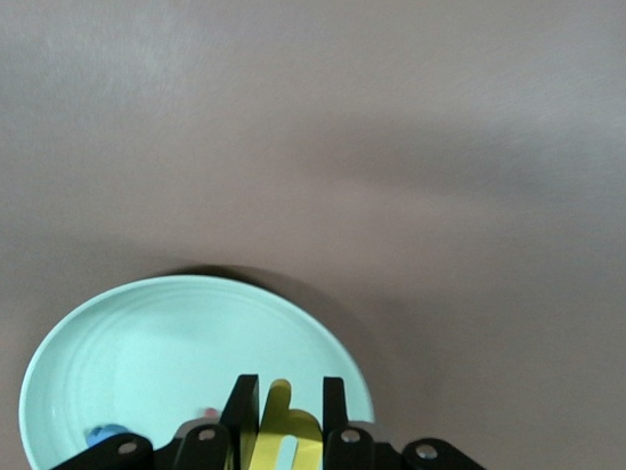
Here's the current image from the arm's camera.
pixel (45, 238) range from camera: 24.4 cm
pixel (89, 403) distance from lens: 26.6 cm
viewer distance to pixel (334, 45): 22.1 cm
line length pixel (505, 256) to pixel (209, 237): 17.0 cm
